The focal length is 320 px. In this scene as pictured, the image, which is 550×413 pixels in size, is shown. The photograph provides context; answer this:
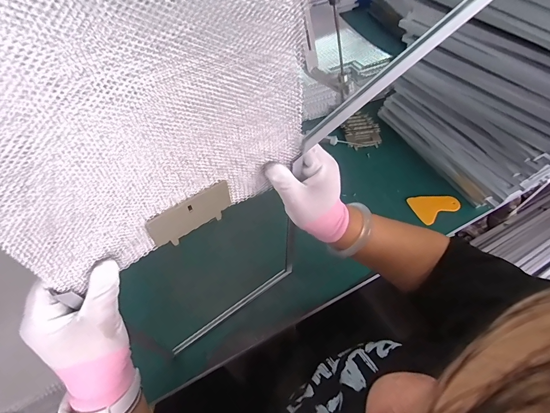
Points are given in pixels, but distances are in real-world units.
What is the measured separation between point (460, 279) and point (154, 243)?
42.0cm

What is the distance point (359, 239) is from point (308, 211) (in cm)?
10.1

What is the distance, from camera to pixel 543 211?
0.828 meters

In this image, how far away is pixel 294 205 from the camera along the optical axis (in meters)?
0.344

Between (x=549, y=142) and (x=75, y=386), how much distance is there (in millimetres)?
679

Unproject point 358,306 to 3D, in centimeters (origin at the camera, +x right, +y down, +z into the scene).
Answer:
(19.5, 23.4, 74.5)

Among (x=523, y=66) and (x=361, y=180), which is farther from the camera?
(x=361, y=180)

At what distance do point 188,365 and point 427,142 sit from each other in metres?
0.647

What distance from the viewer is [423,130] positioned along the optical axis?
2.289 feet

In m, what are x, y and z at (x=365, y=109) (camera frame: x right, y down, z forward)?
(0.243, -0.261, 0.854)

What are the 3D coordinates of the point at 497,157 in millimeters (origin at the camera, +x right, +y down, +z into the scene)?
(412, -90, 589)

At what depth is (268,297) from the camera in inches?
23.20

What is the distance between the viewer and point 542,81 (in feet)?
1.470

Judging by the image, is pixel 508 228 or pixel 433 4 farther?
pixel 508 228

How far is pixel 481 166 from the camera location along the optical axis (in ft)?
2.031

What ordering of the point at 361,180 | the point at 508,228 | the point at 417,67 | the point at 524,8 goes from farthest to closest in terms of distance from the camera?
the point at 508,228 → the point at 361,180 → the point at 417,67 → the point at 524,8

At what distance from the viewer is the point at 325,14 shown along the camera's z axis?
999 millimetres

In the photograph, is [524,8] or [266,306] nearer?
[524,8]

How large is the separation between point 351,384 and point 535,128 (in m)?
0.472

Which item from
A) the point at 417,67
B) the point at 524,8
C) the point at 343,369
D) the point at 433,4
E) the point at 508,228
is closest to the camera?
the point at 343,369

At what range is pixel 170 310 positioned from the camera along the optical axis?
0.566 meters

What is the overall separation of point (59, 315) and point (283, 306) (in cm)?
38.6

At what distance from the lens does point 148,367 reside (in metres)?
0.496
